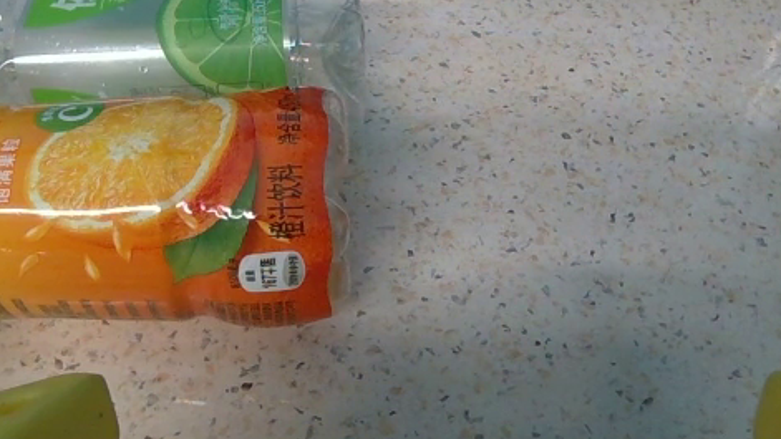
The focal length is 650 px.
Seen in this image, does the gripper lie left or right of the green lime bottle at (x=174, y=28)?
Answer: right
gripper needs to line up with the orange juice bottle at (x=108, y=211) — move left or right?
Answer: left
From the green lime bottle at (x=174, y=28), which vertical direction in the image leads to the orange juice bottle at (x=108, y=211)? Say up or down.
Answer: down
